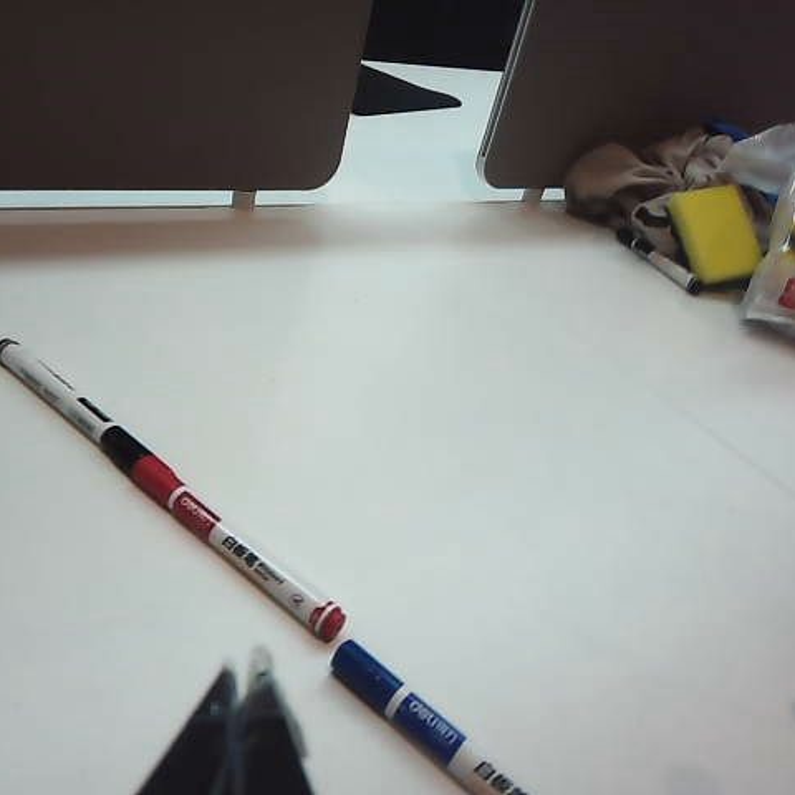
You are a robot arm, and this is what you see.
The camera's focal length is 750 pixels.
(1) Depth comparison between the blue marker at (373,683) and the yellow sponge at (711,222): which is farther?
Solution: the yellow sponge
